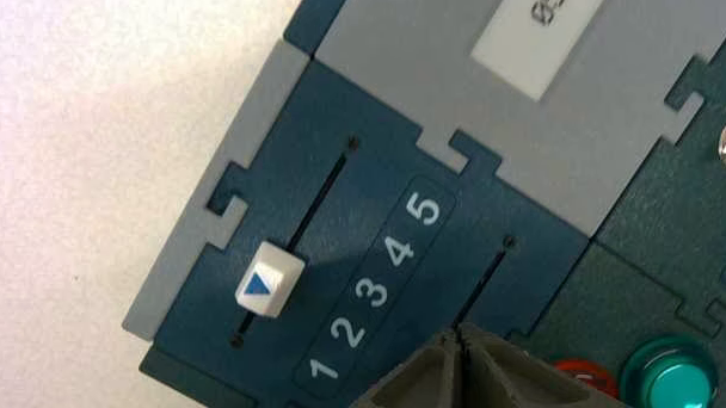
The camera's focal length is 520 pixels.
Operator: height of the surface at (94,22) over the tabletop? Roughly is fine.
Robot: Approx. 0.00 m
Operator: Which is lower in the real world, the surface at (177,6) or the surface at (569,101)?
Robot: The surface at (177,6)
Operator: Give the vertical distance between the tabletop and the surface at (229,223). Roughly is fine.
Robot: Approx. 0.09 m
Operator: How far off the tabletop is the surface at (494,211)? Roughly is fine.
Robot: Approx. 0.09 m
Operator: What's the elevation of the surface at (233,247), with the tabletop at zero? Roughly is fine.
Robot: Approx. 0.09 m
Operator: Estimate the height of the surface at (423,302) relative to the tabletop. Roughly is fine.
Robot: Approx. 0.09 m
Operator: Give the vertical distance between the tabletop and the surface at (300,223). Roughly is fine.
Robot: Approx. 0.09 m
